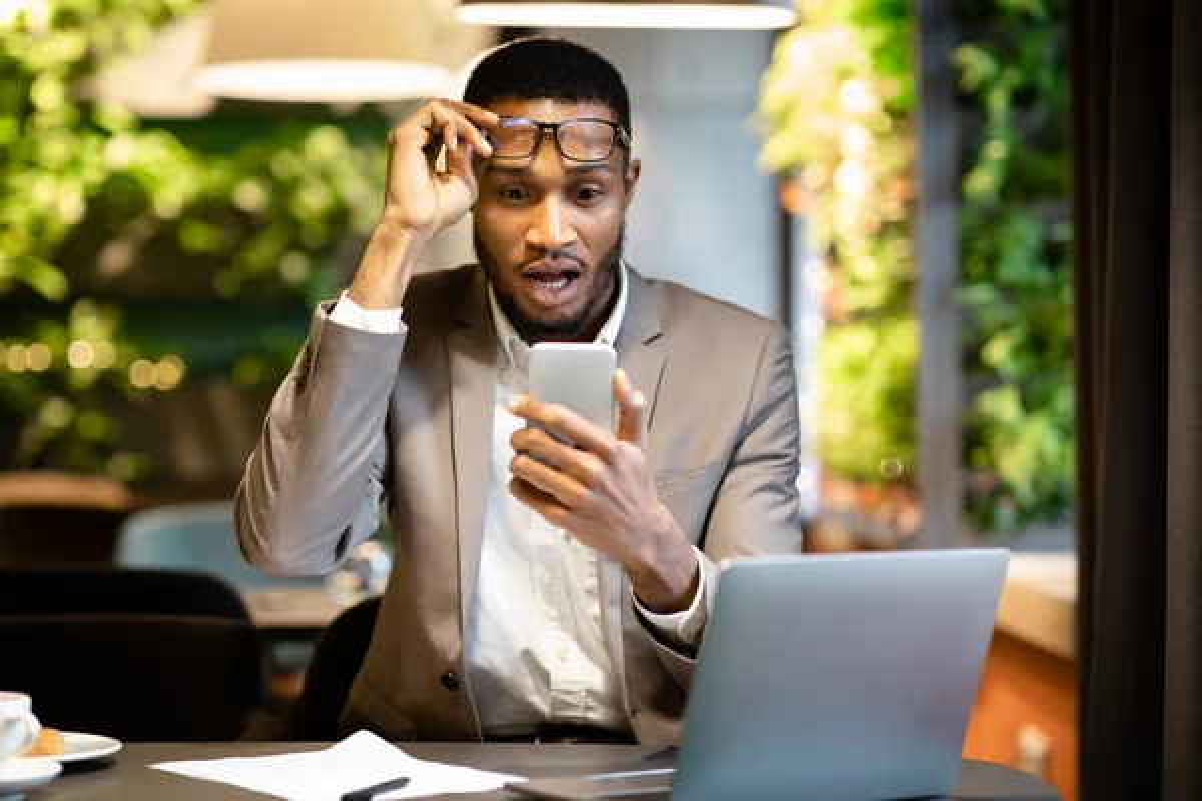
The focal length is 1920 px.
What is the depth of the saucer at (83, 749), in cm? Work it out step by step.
Edges: (52, 755), (115, 754)
True size ≈ 6.6 cm
Size in pixels = √((115 - 52)² + (755 - 754)²) = 63 px
Depth = focal length · true size / size in pixels = 1920 · 6.6 / 63 = 201.1 cm
